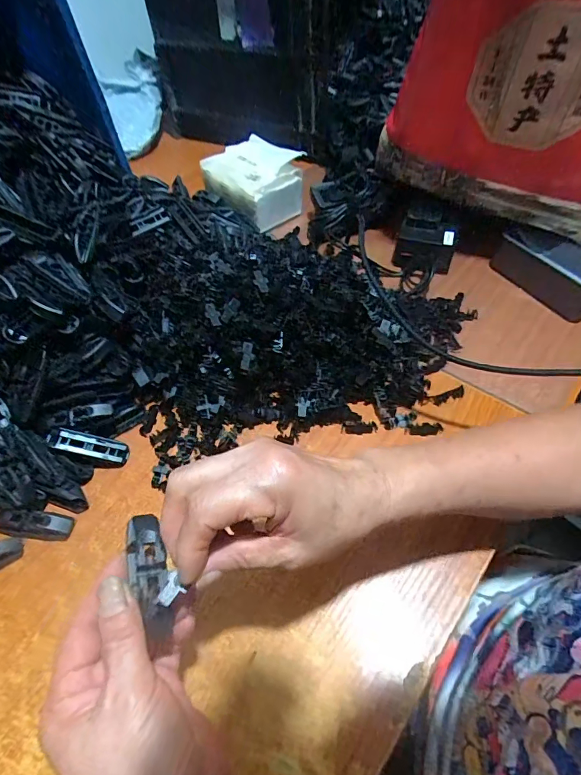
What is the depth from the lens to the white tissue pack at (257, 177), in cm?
62.5
